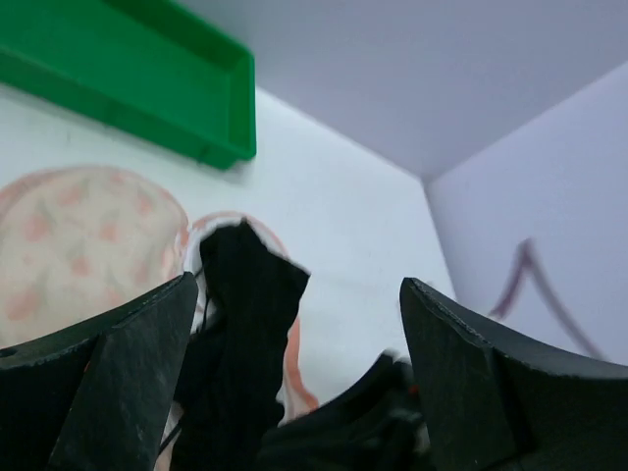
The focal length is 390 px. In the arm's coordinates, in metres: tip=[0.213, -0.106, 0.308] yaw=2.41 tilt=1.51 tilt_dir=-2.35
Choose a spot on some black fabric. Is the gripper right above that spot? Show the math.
Black fabric: pixel (256, 288)
Spot straight below the gripper: (80, 402)
Offset right in the picture: about 0.136 m
Offset up in the picture: about 0.141 m
Picture right, in the arm's axes = (cos(yaw), sin(yaw)) = (cos(2.41), sin(2.41)) = (-0.744, 0.668)
Picture up, in the arm's axes = (-sin(yaw), cos(yaw)) = (-0.668, -0.744)
Move = offset right * picture right + offset up * picture up = 0.136 * (-0.744, 0.668) + 0.141 * (-0.668, -0.744) = (-0.195, -0.014) m
New position = tip + move = (0.213, -0.106) + (-0.195, -0.014) = (0.018, -0.120) m
Distance to move = sqrt((-0.195)^2 + (-0.014)^2) = 0.196 m
Lined up (within 0.02 m)? 0.196 >= 0.02, so no
